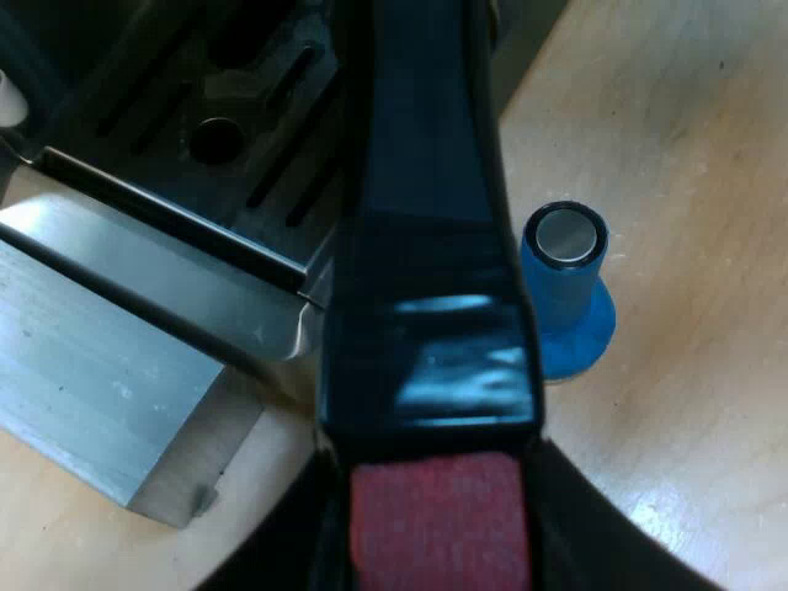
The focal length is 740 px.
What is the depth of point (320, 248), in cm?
24.4
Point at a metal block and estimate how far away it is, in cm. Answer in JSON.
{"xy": [99, 394], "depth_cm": 23.5}
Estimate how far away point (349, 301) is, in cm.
8.9
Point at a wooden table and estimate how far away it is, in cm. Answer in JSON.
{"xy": [690, 185], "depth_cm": 30.8}
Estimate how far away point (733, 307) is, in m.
0.286
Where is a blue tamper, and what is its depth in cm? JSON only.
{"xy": [564, 289], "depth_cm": 23.3}
